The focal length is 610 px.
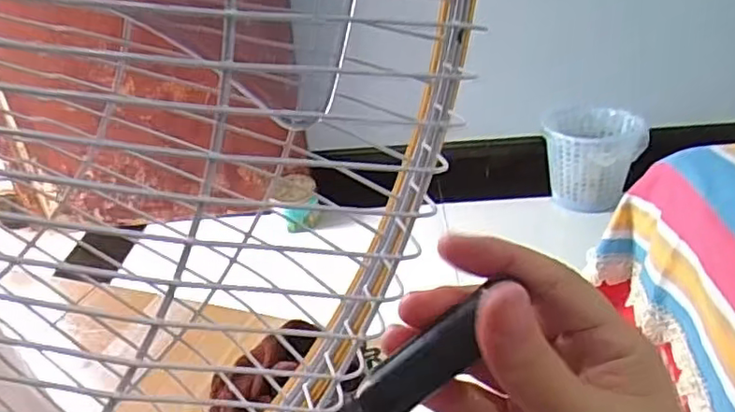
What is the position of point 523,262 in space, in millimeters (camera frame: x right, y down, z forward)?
(53, 19, 205)

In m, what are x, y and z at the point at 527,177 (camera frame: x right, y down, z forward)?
(0.504, -0.088, 1.900)

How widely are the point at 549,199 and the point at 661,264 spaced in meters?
1.008

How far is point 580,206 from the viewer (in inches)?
69.02

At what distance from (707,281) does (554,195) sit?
1068 millimetres

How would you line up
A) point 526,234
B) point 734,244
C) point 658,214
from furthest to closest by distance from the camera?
point 526,234 > point 658,214 > point 734,244

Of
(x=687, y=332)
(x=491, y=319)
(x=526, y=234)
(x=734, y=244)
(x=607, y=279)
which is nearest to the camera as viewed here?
(x=491, y=319)

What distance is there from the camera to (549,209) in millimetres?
1849

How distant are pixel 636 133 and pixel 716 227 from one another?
1.014 meters

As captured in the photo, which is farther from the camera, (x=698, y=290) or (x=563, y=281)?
(x=698, y=290)

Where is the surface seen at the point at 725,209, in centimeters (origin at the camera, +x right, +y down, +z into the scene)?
(45.7, 0.5, 77.5)

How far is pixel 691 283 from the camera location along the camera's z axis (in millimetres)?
802

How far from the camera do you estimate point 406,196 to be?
189 millimetres

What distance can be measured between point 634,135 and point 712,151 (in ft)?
2.593

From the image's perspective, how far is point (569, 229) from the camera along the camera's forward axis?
1793 millimetres

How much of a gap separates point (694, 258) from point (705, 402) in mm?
182

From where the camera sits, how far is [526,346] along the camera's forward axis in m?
0.184

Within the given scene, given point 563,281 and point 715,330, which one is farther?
point 715,330

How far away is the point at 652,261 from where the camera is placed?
89.7 cm

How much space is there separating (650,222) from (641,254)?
5.6cm

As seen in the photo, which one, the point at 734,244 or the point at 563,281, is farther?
the point at 734,244

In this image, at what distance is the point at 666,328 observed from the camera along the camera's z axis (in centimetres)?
85.3

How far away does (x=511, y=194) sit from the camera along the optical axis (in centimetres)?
196.0
